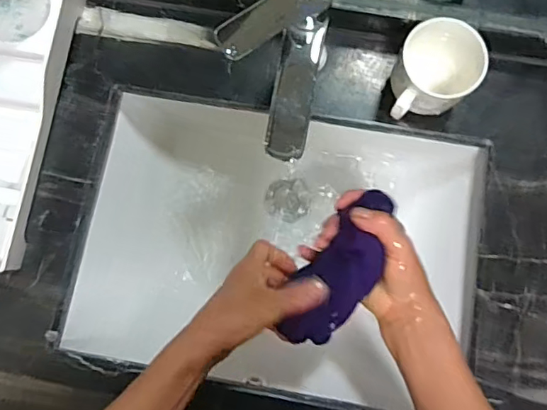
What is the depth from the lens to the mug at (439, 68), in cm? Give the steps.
Edge pixels: (437, 17), (437, 116)
True span parallel to the image plane ≈ 10.3 cm
Span in pixels = 116 - 17 = 99 px
Focal length ≈ 520 px
Depth = focal length * true span / span in pixels = 520 * 10.3 / 99 = 54.1 cm
